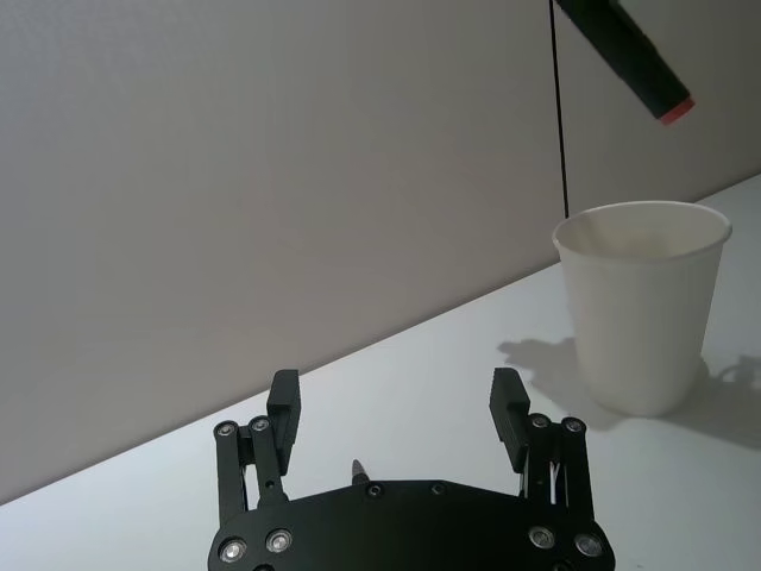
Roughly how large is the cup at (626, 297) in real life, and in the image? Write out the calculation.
Real size ≈ 13.2 cm
Edge pixels: (601, 405), (649, 201)
Size in pixels = √((649 - 601)² + (405 - 201)²) = 210 px
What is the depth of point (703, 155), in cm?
53.4
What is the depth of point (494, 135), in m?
0.42
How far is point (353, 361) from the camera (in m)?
0.42
